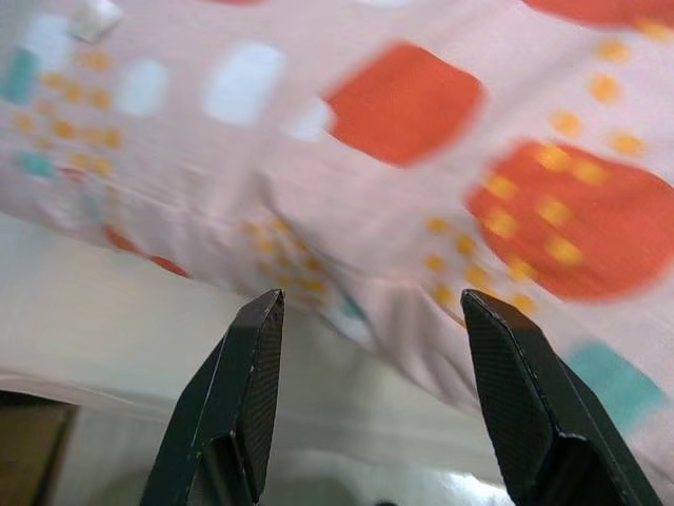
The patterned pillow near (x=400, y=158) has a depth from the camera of 0.16 meters.
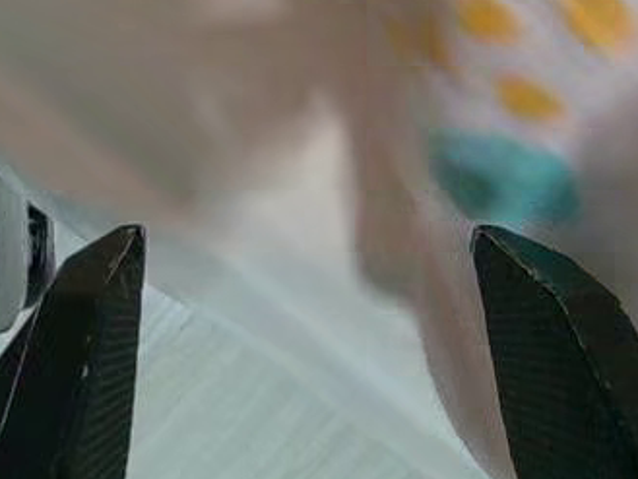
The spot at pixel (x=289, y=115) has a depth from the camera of 0.18 meters.
